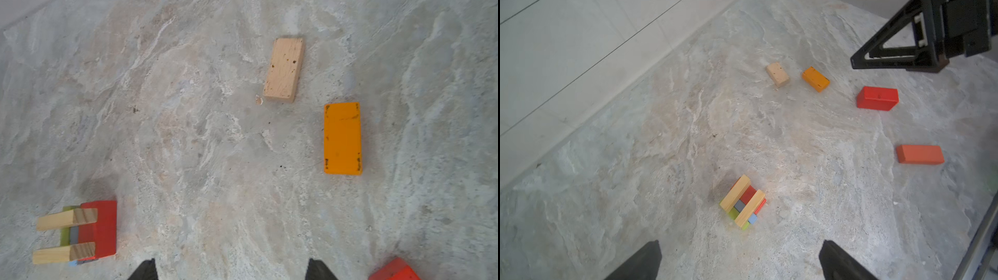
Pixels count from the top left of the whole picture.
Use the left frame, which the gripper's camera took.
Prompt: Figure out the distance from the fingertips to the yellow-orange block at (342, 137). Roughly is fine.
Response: ~16 cm

